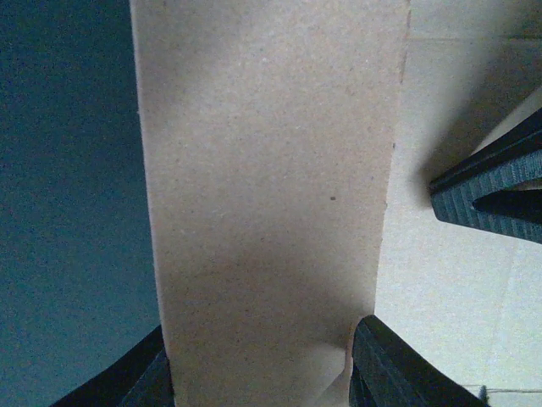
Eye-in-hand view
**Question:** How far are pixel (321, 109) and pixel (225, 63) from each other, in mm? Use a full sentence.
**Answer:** The actual distance between pixel (321, 109) and pixel (225, 63) is close to 19 mm.

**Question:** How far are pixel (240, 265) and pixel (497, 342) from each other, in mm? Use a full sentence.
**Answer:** The actual distance between pixel (240, 265) and pixel (497, 342) is close to 174 mm.

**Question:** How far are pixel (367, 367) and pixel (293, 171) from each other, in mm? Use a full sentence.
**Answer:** The actual distance between pixel (367, 367) and pixel (293, 171) is close to 44 mm.

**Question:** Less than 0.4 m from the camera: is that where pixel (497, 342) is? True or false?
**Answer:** True.

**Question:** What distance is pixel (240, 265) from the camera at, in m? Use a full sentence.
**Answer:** Looking through the camera, pixel (240, 265) is about 0.07 m away.

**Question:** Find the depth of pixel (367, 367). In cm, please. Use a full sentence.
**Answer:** Looking through the camera, pixel (367, 367) is about 7 cm away.

